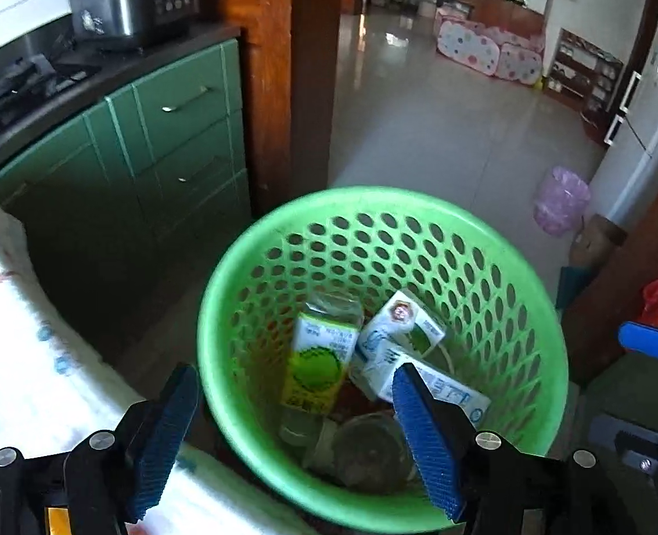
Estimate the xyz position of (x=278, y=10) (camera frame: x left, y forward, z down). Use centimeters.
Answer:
(10.7, 70.8, -63.2)

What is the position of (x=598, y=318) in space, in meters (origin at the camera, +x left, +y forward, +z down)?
(-0.879, 0.910, 0.155)

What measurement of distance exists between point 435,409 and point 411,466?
7.20 inches

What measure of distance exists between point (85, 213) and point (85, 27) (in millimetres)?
454

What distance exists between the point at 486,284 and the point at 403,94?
234.2 cm

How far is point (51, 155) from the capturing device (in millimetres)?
484

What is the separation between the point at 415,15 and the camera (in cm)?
443.0

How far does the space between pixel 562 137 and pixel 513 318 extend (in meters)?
2.85

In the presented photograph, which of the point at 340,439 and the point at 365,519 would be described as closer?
the point at 365,519

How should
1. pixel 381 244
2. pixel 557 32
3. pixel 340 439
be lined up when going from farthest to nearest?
pixel 557 32 → pixel 381 244 → pixel 340 439

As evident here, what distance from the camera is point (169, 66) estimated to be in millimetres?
637

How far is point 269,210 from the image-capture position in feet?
4.12

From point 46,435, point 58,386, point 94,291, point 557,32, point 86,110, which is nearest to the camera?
point 46,435

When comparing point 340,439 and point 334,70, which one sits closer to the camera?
point 340,439

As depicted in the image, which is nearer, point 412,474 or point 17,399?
point 17,399

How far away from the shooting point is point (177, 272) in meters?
1.01

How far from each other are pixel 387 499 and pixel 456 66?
145.52 inches

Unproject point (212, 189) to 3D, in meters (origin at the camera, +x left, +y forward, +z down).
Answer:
(0.333, 0.985, -0.228)

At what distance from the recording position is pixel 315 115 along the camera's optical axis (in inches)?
42.49

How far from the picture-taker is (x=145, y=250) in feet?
2.77

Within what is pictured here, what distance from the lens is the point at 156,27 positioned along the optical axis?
59.2 centimetres

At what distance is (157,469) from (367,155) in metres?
1.76

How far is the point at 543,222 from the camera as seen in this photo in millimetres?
1502
